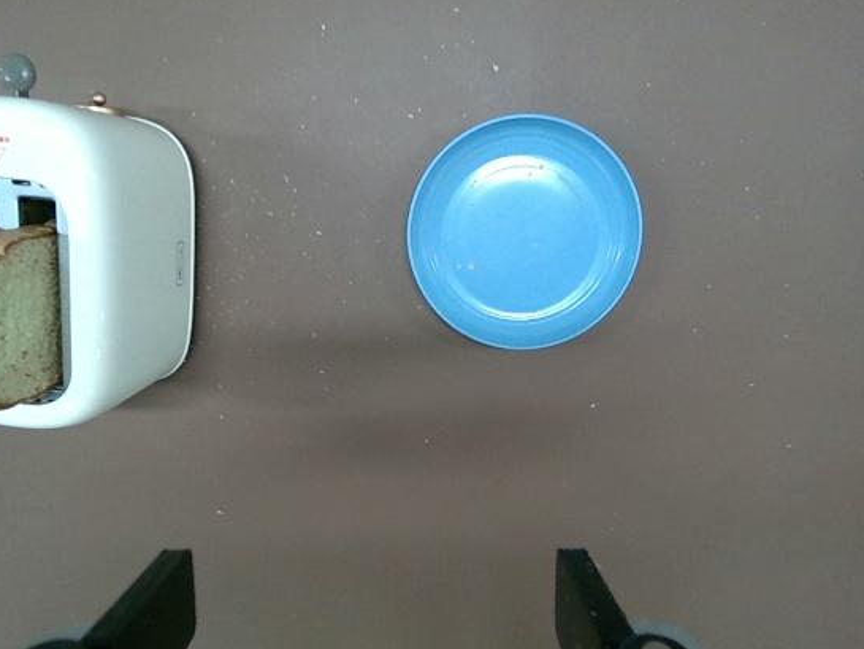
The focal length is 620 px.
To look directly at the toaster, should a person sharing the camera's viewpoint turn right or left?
left
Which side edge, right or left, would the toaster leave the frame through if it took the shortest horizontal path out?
left
